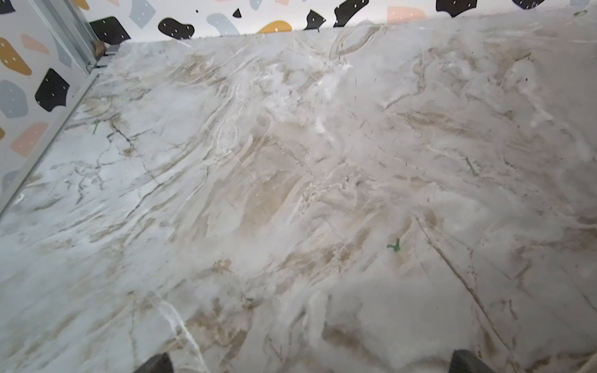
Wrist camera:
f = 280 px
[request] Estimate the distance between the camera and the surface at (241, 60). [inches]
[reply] 13.8in
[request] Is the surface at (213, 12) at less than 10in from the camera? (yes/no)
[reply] no
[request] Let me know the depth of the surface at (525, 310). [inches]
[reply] 5.8in
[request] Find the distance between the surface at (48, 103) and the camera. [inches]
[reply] 14.8in
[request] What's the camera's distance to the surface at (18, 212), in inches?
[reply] 9.4in
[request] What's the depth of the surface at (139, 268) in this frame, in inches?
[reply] 7.6in
